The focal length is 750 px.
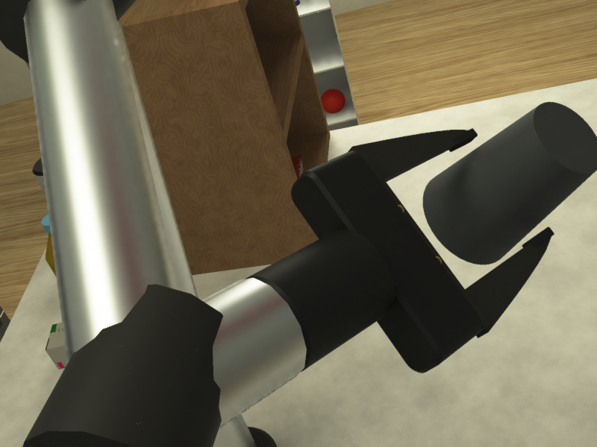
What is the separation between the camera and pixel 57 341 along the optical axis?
37.43 inches

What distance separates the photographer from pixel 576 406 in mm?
735

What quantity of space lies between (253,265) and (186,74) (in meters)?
0.297

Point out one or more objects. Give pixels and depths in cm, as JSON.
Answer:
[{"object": "cup", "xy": [510, 183], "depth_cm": 44.0}]

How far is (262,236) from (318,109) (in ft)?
1.004

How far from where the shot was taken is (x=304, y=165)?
3.852 feet

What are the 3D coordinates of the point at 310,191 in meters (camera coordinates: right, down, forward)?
(0.006, -0.017, 0.389)

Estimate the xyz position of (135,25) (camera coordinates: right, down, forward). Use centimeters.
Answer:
(-18.0, -21.9, 82.3)

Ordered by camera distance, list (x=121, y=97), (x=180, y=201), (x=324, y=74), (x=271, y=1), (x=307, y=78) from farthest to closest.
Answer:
(x=324, y=74), (x=307, y=78), (x=271, y=1), (x=180, y=201), (x=121, y=97)

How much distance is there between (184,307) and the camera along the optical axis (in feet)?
0.989

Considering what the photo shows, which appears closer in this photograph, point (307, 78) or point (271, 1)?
point (271, 1)

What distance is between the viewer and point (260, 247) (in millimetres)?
1011

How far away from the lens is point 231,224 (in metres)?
0.989

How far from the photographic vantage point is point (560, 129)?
0.434 meters

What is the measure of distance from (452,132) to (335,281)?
0.547 ft

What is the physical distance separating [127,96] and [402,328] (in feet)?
0.598

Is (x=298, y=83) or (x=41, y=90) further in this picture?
(x=298, y=83)

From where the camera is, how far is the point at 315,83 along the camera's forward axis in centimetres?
118.7
